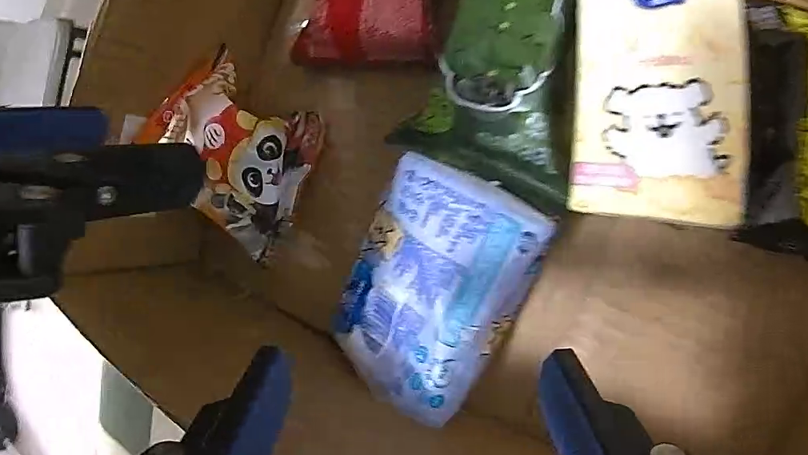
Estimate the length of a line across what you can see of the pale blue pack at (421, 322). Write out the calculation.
Real size ≈ 9.4 cm
Endpoints: (387, 400), (484, 181)
Apparent size = √((484 - 387)² + (400 - 181)²) = 240 px
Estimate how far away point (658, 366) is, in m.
0.184
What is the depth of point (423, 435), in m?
0.181
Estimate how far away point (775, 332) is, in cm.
16.5
